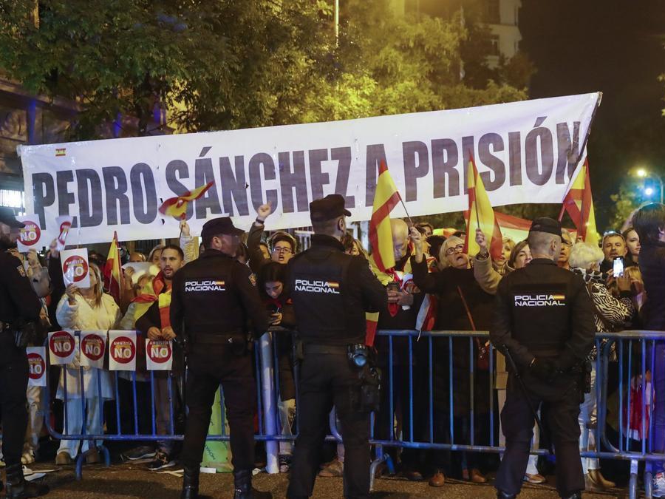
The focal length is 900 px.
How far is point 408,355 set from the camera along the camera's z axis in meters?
7.46

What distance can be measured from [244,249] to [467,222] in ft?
7.02

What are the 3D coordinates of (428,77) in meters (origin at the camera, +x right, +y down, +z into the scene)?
(3.32, -5.93, 31.08)

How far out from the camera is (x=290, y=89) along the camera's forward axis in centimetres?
1671

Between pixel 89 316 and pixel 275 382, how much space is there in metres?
1.91

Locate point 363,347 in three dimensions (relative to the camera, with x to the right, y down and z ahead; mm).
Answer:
(208, 653, 5982)

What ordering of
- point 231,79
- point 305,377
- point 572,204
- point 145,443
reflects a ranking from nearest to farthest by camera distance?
point 305,377 → point 572,204 → point 145,443 → point 231,79

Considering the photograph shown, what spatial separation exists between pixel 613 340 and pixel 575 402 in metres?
1.07

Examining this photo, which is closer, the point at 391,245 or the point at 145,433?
the point at 391,245

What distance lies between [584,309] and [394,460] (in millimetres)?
2612

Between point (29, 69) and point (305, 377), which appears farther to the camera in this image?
point (29, 69)

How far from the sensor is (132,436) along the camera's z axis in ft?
25.3

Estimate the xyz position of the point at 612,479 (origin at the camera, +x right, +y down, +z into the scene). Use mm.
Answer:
(2253, 1852, 7300)

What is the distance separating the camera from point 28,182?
338 inches

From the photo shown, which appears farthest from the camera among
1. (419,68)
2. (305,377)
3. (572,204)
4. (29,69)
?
(419,68)

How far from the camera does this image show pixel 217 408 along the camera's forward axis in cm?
794

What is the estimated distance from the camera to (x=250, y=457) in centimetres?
645

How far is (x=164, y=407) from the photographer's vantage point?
320 inches

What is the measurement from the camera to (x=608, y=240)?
887cm

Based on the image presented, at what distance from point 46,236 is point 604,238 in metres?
5.48

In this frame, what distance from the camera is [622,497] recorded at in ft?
22.4

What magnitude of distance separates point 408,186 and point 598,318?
6.46 feet

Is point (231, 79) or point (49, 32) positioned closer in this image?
point (49, 32)
